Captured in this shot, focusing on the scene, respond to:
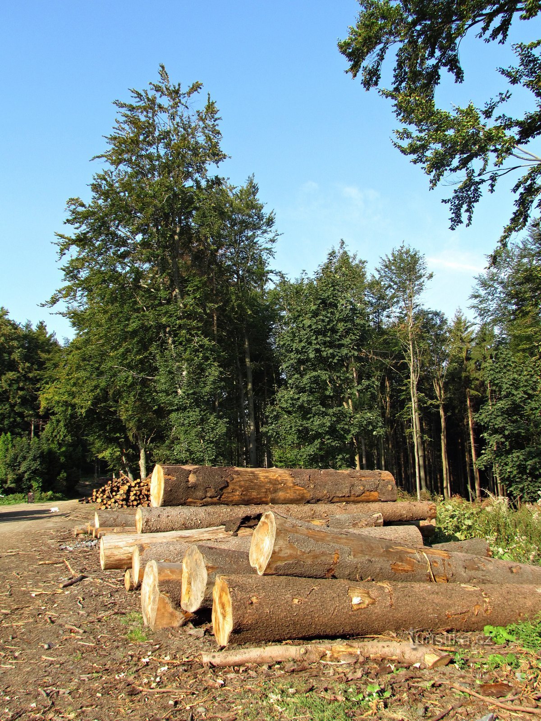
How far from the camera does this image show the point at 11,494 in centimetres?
2739

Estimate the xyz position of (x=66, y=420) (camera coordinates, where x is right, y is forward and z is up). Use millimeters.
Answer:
(-12496, 30172, -3659)

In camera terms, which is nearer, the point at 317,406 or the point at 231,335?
the point at 317,406

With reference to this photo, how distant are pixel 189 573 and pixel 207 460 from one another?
14.5 m

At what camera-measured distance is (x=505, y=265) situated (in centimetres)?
3066

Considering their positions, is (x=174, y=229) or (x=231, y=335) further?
(x=231, y=335)

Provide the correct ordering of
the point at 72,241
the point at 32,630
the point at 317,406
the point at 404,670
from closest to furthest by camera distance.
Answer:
the point at 404,670
the point at 32,630
the point at 317,406
the point at 72,241

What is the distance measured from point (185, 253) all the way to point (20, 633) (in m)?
21.3

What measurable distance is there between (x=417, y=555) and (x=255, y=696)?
8.72 feet

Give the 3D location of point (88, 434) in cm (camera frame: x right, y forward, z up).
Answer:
(-1111, 3000, -452)

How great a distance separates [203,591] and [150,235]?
2002 centimetres

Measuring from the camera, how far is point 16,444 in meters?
28.8

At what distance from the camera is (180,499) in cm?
758

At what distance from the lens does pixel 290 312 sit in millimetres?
24000

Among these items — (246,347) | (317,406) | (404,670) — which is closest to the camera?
(404,670)

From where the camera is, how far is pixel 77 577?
762 cm

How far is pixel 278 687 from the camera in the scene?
149 inches

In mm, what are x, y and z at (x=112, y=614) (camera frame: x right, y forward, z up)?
(-1896, 5910, -3048)

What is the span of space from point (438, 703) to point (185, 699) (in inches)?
73.0

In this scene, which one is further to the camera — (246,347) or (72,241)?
(246,347)

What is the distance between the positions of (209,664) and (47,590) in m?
4.00

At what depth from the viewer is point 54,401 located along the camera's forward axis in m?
28.2

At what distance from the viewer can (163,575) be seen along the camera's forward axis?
5.33 m
